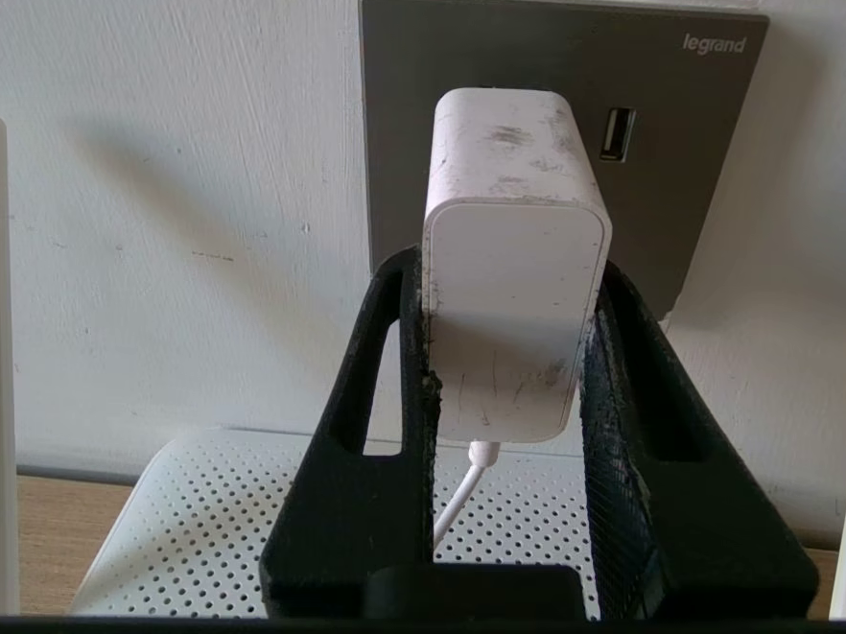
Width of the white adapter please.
2.9 cm
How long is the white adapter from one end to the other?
7.1 cm
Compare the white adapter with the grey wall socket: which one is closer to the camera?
the white adapter
